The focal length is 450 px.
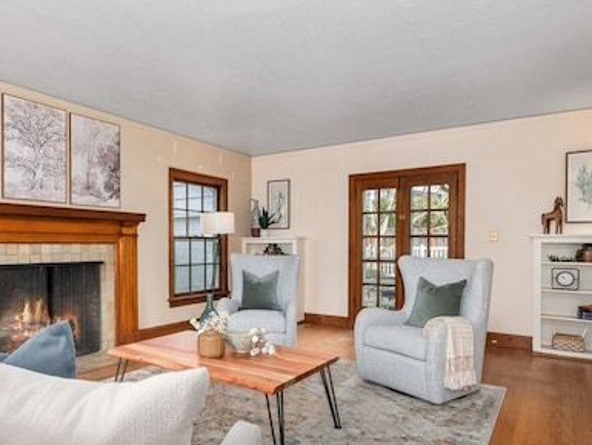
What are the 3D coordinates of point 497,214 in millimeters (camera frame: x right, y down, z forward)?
(2140, -80, 5211)

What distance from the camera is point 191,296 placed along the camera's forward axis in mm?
5475

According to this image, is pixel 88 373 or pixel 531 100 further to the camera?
pixel 531 100

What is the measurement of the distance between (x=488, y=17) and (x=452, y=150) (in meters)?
2.76

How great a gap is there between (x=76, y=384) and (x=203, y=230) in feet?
14.2

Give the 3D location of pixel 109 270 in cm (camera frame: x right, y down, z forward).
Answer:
(-190, 49, 435)

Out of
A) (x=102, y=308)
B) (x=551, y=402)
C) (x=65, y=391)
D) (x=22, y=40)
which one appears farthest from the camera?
(x=102, y=308)

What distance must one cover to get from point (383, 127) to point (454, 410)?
314 cm

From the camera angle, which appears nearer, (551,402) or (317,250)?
(551,402)

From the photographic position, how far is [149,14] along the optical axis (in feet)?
8.18

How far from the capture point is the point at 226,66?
3309mm

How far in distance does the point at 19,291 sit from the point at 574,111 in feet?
18.2

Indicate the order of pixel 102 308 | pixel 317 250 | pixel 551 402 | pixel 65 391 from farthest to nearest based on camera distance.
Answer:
pixel 317 250
pixel 102 308
pixel 551 402
pixel 65 391

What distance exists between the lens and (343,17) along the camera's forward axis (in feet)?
8.79

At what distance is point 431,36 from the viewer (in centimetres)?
300

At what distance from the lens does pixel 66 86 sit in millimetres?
3587

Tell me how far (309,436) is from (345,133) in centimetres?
370

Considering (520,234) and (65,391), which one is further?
(520,234)

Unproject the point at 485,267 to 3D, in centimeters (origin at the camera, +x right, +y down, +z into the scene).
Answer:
(137, 33, 354)

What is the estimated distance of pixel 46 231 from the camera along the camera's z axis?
372cm

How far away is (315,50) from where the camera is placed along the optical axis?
3.11 m

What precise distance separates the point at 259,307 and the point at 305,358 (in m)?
1.54

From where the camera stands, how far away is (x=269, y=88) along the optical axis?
3.81m
